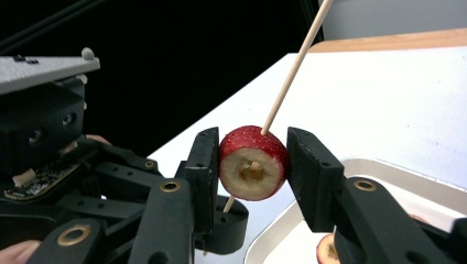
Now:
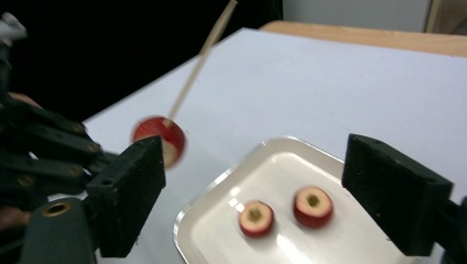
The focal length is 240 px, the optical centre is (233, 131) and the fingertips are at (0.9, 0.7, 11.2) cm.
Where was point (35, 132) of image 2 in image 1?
[106, 171]
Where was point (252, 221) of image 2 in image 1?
[332, 258]
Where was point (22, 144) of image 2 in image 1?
[94, 185]
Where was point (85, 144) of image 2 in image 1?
[155, 181]
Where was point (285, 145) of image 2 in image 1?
[357, 166]
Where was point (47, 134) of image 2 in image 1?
[118, 172]
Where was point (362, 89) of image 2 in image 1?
[444, 95]
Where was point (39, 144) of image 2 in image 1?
[110, 184]
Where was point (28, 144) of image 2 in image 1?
[99, 185]
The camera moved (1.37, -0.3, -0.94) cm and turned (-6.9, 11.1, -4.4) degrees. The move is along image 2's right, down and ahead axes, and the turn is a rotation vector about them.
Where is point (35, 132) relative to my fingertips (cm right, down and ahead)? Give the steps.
Match in image 1: (106, 171)
Lens distortion: small
Without the rotation = (106, 171) rotated by (6.9, -11.1, 4.4) degrees = (39, 132)
Parallax in x = 39 - 35 = 4 px, too small to triangulate
Depth by eye ≈ 15.2 cm
Right of the camera = (x - centre x) * depth / focal length = (35 - 233) * 15.2 / 240 = -12.5 cm
Down from the camera = (y - centre y) * depth / focal length = (132 - 131) * 15.2 / 240 = 0.1 cm
From the fingertips = (right, down, depth) - fingertips = (-12.5, 0.1, 15.2) - (0.9, 0.7, 11.2) = (-13.4, -0.6, 4.0) cm
Is that point where the fingertips would close? no
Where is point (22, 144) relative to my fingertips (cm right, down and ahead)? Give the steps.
Match in image 1: (94, 185)
Lens distortion: small
Without the rotation = (94, 185) rotated by (6.9, -11.1, 4.4) degrees = (23, 147)
Parallax in y = 147 - 144 = 3 px, too small to triangulate
Depth by eye ≈ 14.9 cm
Right of the camera = (x - centre x) * depth / focal length = (22 - 233) * 14.9 / 240 = -13.1 cm
Down from the camera = (y - centre y) * depth / focal length = (144 - 131) * 14.9 / 240 = 0.8 cm
From the fingertips = (right, down, depth) - fingertips = (-13.1, 0.8, 14.9) - (0.9, 0.7, 11.2) = (-14.0, 0.1, 3.7) cm
Is that point where the fingertips would close? no
